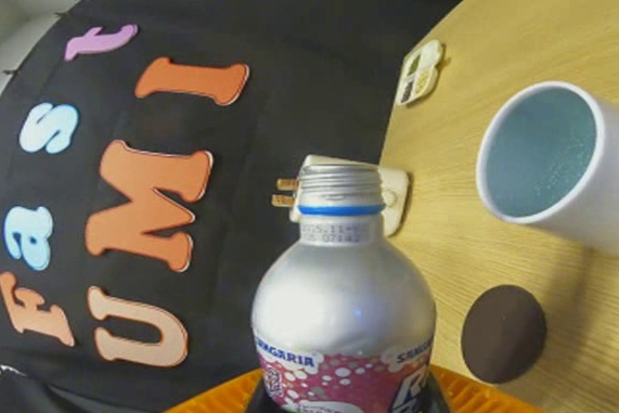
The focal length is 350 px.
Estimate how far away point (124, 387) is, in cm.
77.1
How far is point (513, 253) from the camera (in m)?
0.201
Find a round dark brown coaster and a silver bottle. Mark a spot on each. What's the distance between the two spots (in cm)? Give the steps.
Round dark brown coaster: pixel (502, 328), depth ≈ 19.4 cm
Silver bottle: pixel (343, 321), depth ≈ 9.5 cm
Offset in the image plane ≈ 10.5 cm
Depth offset = 19.4 − 9.5 = 9.9 cm
Total distance = √(offset in the image plane² + depth offset²) = √(10.5² + 9.9²) = 14.4 cm
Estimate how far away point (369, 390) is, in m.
0.101
